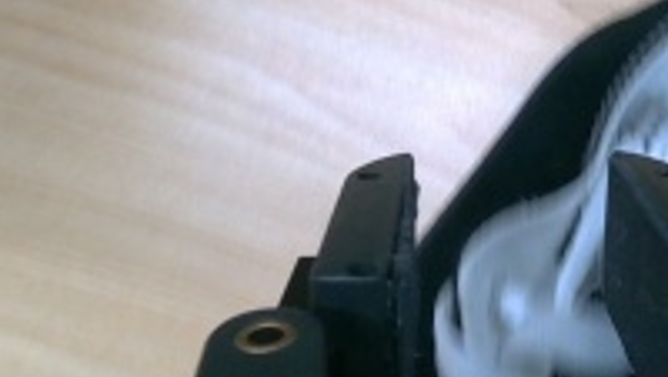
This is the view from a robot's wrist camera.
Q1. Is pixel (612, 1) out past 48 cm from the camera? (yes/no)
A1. no

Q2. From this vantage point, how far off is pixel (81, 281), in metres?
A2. about 0.218 m

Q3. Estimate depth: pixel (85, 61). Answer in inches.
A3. about 9.4 in

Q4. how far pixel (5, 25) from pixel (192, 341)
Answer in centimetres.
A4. about 11.9 cm

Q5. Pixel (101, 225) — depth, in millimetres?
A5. about 223 mm

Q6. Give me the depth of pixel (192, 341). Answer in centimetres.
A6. about 21.1 cm

